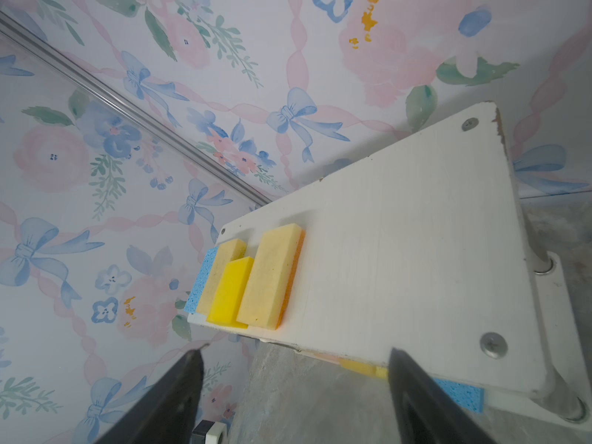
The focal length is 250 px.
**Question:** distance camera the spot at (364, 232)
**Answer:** In this image, the depth of the spot at (364, 232) is roughly 24.0 centimeters.

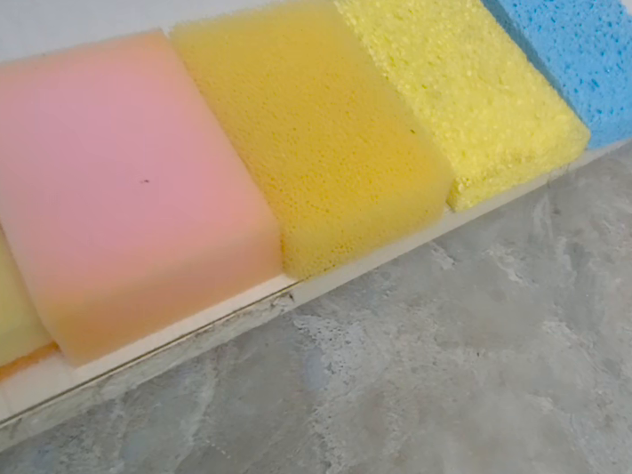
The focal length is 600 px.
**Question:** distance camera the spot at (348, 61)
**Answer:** In this image, the depth of the spot at (348, 61) is roughly 26.6 centimeters.

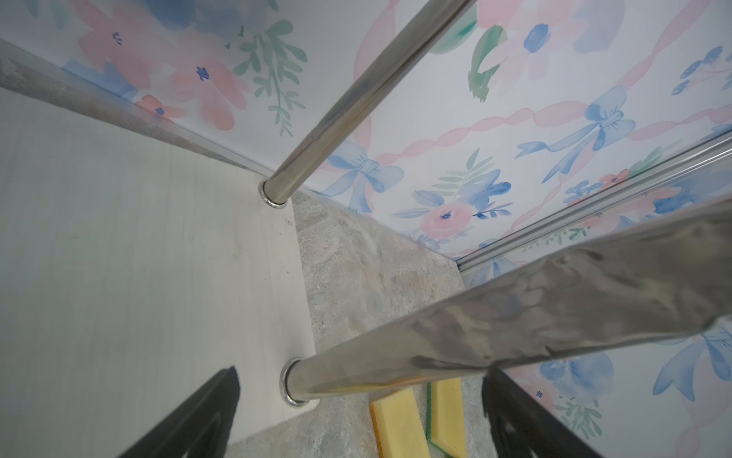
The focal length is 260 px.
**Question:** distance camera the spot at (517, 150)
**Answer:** In this image, the depth of the spot at (517, 150) is roughly 44.9 centimeters.

